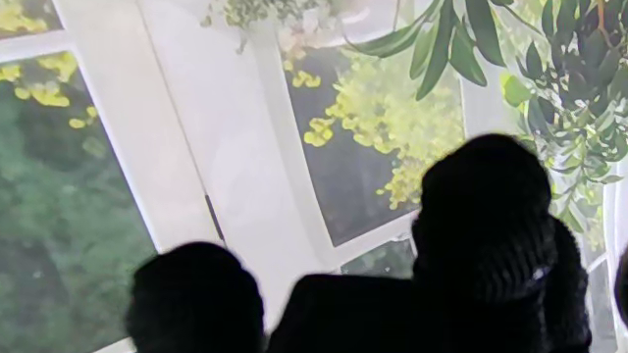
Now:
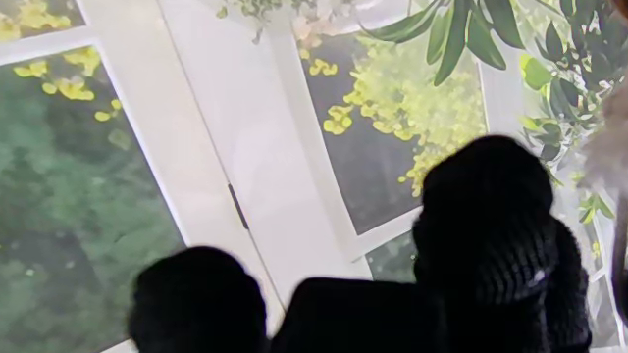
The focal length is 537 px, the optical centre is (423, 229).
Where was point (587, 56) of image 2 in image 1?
[565, 75]
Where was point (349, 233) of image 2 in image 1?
[326, 245]
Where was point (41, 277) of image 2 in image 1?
[6, 287]
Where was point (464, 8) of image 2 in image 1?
[449, 25]
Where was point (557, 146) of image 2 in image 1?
hidden
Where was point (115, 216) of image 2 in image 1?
[86, 225]
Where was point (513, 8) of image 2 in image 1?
[496, 26]
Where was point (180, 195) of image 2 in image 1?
[154, 205]
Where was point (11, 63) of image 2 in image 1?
out of view
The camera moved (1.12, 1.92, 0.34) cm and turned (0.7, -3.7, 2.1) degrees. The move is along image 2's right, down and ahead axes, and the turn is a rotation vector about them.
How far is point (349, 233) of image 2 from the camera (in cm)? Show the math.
In image 1: (326, 245)
Lens distortion: small
Without the rotation = (326, 245) rotated by (-0.7, 3.7, -2.1) degrees = (362, 254)
Disparity in y = 254 - 233 = 21 px
Pixels from centre = 254 - 229 = 25 px
Depth = (focal length · move down - pixels from centre · move ahead) / disparity = (537 · 1.92 - 25 · 0.34) / 21 = (1031.04 - 8.5) / 21 = 1022.54 / 21 = 48.7 cm
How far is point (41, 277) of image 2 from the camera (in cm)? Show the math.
In image 1: (6, 287)
Lens distortion: small
Without the rotation = (6, 287) rotated by (-0.7, 3.7, -2.1) degrees = (61, 305)
Disparity in y = 305 - 277 = 28 px
Pixels from centre = 305 - 229 = 76 px
Depth = (focal length · move down - pixels from centre · move ahead) / disparity = (537 · 1.92 - 76 · 0.34) / 28 = (1031.04 - 25.84) / 28 = 1005.2 / 28 = 35.9 cm
